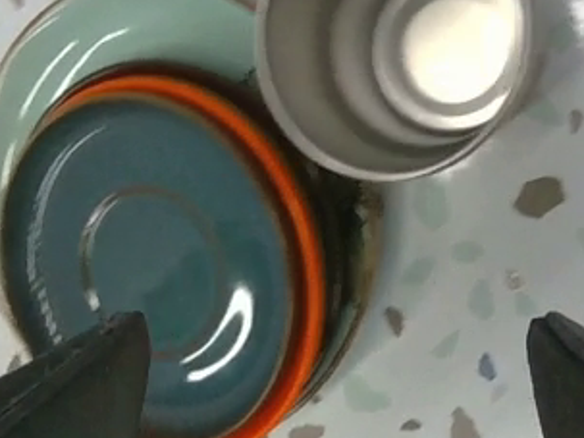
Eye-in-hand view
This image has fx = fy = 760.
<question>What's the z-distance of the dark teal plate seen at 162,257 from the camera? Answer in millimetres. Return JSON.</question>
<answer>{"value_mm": 298}</answer>
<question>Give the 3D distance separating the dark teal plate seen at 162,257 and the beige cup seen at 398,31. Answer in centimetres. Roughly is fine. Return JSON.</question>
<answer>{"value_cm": 12}</answer>
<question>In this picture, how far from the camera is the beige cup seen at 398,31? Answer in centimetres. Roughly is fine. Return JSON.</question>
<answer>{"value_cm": 29}</answer>
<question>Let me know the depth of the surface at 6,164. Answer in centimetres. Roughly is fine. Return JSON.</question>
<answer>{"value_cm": 35}</answer>
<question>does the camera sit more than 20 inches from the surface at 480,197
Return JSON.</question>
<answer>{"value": false}</answer>
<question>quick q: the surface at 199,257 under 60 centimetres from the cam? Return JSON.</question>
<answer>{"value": true}</answer>
